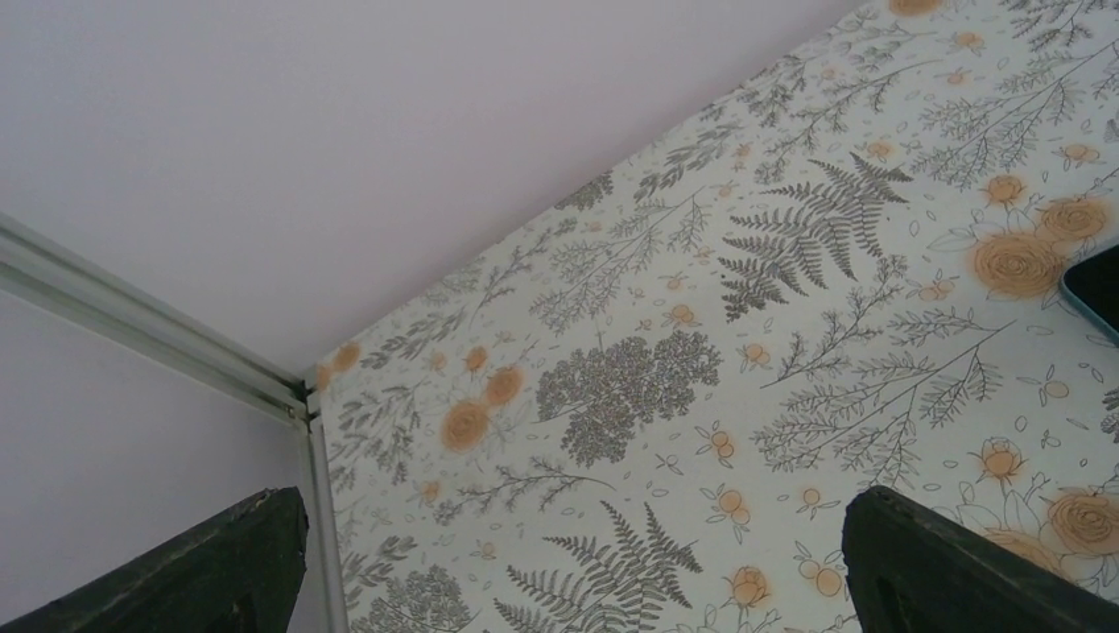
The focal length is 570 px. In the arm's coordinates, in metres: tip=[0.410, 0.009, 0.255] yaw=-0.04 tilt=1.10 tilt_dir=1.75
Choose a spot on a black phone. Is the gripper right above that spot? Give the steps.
Black phone: at (1089, 282)
Spot straight below the gripper: below the image
Offset right in the image ~ 0.194 m
Offset up in the image ~ 0.158 m
Image right, in the arm's axes = (cos(yaw), sin(yaw)) = (cos(-0.04), sin(-0.04)) = (0.999, -0.040)
Image up, in the arm's axes = (-sin(yaw), cos(yaw)) = (0.040, 0.999)
Move = offset right * image right + offset up * image up = 0.194 * (0.999, -0.040) + 0.158 * (0.040, 0.999) = (0.200, 0.150) m
Target = tip + move = (0.410, 0.009) + (0.200, 0.150) = (0.610, 0.159) m
Length of the move = sqrt(0.200**2 + 0.150**2) = 0.250 m
Lined up (within 0.02 m)? 0.250 >= 0.02, so no
